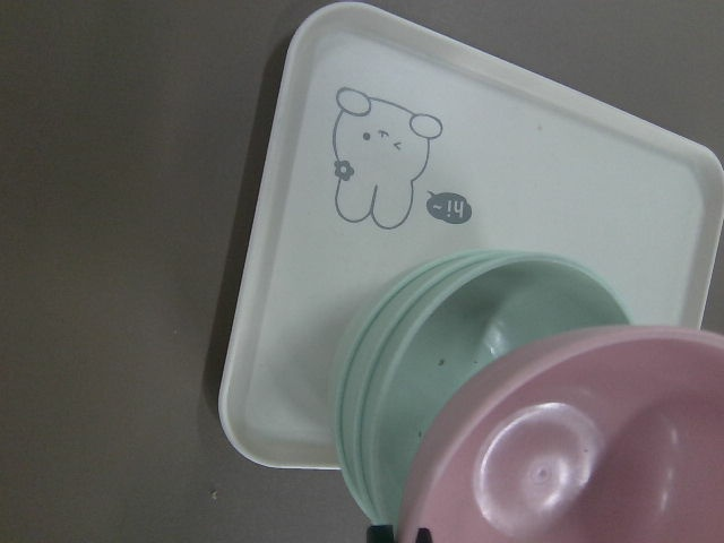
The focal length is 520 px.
> Let me know the depth of point (700, 302). No need to be exact. Don't use digits.
Fourteen inches
> What depth would a depth sensor at the camera report for point (230, 522)? No need to be exact. Don't use digits.
Ten inches
> From where this photo was taken, how far away is point (84, 218)? No need to be exact. Don't use digits.
Nine inches
> How far away from the viewer does point (534, 332) sit? No need to be exact. Don't use digits.
Ten inches
> What depth would a depth sensor at the camera report for point (97, 466)? No need to be exact. Don't use digits.
Nine inches
> Point (97, 466) and point (277, 110): distance? No need to be exact. Don't use digits.
Seven inches
> Along the viewing direction, how far away is point (277, 110)? No need to be exact. Don't use digits.
Nine inches
> Point (230, 522) is how far from point (700, 302)? No need to be exact. Don't use digits.
Thirteen inches
